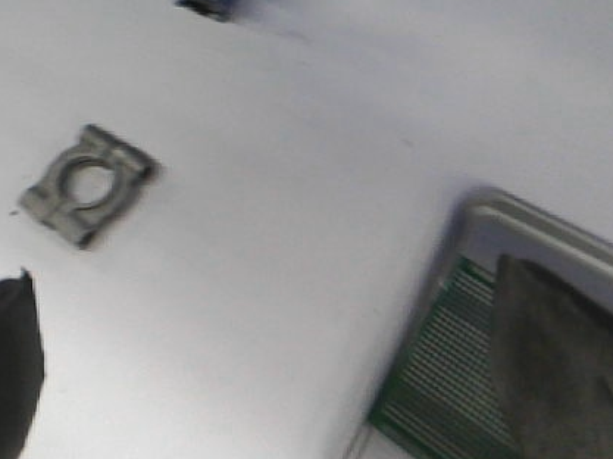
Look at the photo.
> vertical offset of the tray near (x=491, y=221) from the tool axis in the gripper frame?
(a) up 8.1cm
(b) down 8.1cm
b
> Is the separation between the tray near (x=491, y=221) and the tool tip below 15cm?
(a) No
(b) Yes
a
